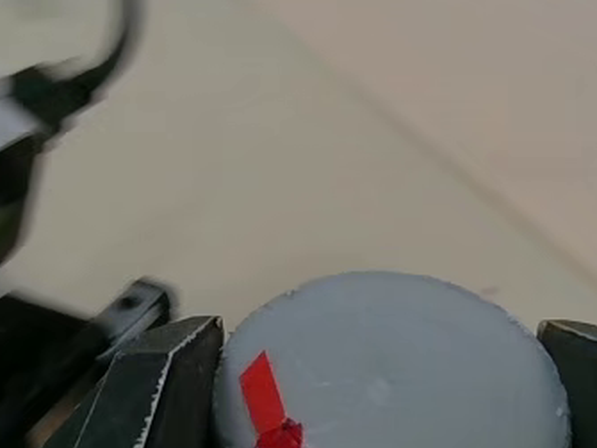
Input: Please determine how far apart the lid at pixel <392, 416> and the surface at <239, 386> are. Report lengths in inches.
Output: Close to 0.8 inches.
Input: Please determine how far apart the surface at <407, 306> and the surface at <430, 388> are. Report lengths in inches.
Output: Close to 0.6 inches.
Input: Please determine how far apart the surface at <430, 150> and the surface at <29, 402> are. Report lengths in inches.
Output: Close to 12.7 inches.
Input: Please determine how far apart the surface at <262, 350> and the surface at <469, 213> are. Report lengths in inches.
Output: Close to 11.7 inches.
Input: The lid at pixel <392, 416> — depth? Report lengths in inches.
Output: It's roughly 3.4 inches from the lens.
